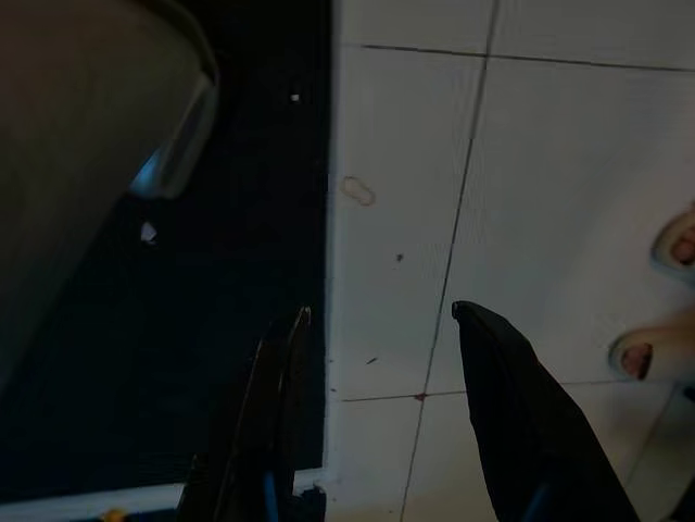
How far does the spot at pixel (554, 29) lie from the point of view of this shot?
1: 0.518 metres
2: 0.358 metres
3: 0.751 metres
1
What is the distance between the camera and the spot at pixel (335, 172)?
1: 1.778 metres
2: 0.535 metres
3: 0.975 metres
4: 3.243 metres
2
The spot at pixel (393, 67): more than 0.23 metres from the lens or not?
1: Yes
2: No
1
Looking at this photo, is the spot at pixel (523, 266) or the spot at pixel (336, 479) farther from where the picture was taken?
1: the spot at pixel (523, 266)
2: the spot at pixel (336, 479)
2
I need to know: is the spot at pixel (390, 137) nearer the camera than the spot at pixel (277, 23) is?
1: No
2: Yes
1
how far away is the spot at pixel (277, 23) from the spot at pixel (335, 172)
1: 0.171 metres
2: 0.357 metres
1
